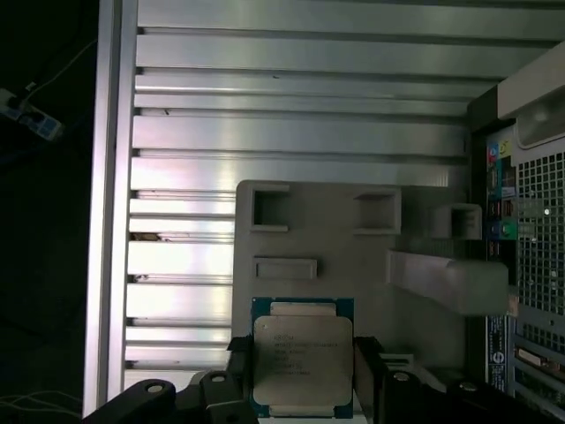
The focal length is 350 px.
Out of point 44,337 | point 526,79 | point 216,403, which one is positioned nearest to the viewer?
point 216,403

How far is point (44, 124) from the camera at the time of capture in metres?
1.102

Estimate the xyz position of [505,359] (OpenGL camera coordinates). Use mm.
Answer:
(199, -127, -308)

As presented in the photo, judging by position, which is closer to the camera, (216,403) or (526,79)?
(216,403)

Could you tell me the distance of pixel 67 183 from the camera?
3.693 ft

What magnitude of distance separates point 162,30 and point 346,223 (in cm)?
25.6

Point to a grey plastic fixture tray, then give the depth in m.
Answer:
[335, 239], 0.323 m

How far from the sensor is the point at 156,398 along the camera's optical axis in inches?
3.75

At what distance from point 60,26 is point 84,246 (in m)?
0.741

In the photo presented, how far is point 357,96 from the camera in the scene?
1.102 feet

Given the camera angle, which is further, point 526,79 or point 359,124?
point 359,124

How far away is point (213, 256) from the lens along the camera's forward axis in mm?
326

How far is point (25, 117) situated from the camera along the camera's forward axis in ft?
3.517

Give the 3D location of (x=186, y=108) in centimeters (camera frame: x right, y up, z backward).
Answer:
(-9.1, 10.3, -33.2)

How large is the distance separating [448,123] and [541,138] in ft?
0.303

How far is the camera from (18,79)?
3.749 feet

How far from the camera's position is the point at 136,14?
33.3cm

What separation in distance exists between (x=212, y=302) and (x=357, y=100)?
237 mm
